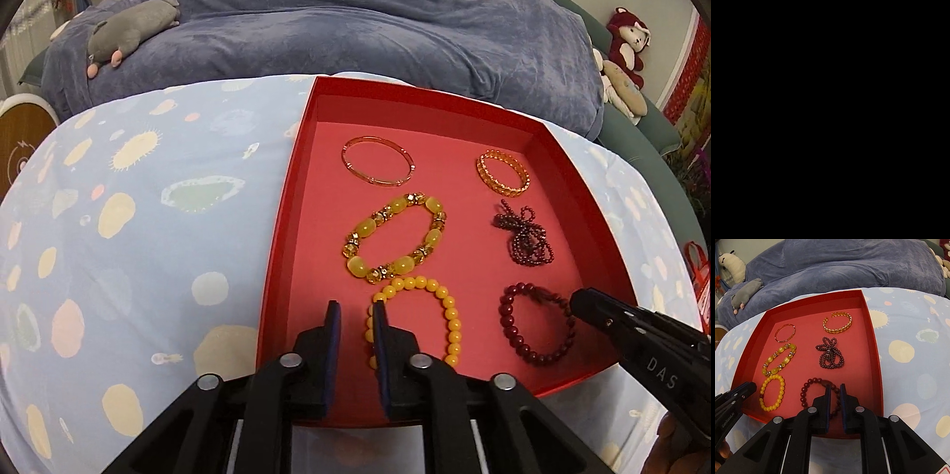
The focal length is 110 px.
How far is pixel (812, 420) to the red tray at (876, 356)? Roughly 90 mm in a straight line.
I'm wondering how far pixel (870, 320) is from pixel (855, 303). 108 mm
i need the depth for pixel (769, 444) Somewhere near 40 mm.
